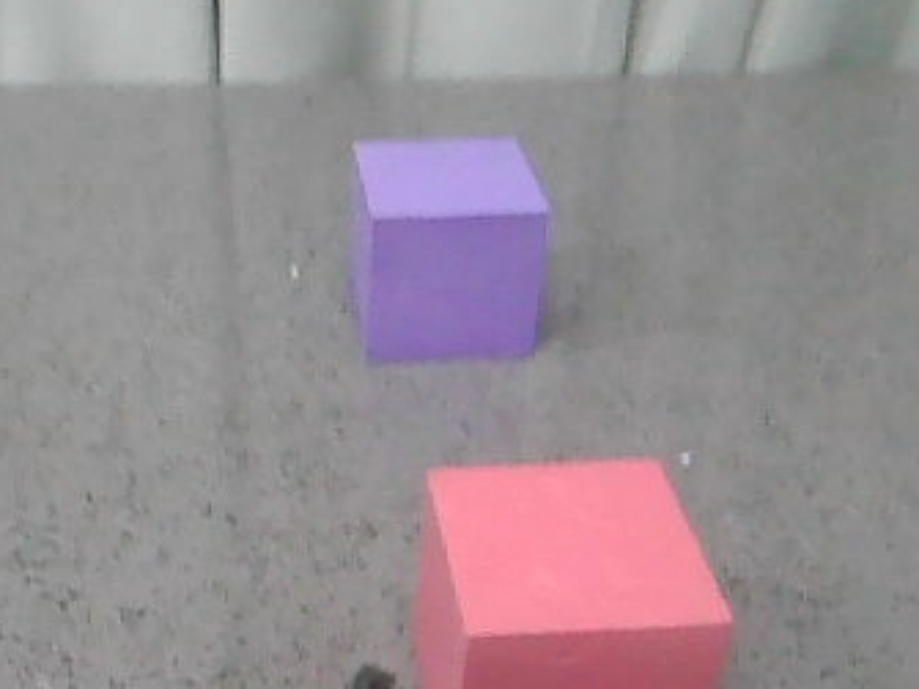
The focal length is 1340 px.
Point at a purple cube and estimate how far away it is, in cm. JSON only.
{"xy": [451, 253], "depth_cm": 45.8}
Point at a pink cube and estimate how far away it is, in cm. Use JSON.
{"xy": [571, 610], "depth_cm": 29.6}
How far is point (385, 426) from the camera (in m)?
0.451
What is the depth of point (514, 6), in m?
0.677
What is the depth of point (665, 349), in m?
0.491
